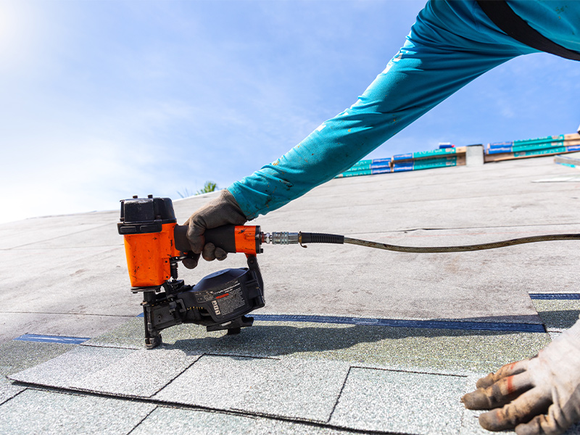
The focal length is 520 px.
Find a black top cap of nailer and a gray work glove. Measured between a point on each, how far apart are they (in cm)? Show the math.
Black top cap of nailer: pixel (145, 214), depth ≈ 89.1 cm
Gray work glove: pixel (209, 221), depth ≈ 88.7 cm
Offset across the image ≈ 11.1 cm
Depth offset = 89.1 - 88.7 = 0.4 cm
Straight-line distance = sqrt(offset across the image^2 + depth offset^2) = sqrt(11.1^2 + 0.4^2) = 11.1 cm
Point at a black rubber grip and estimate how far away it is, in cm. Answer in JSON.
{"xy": [210, 237], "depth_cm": 90.1}
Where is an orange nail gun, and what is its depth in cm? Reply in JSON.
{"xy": [162, 273], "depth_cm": 92.3}
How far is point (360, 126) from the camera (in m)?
0.828
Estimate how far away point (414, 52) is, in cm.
82.0
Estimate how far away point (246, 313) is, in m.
0.916
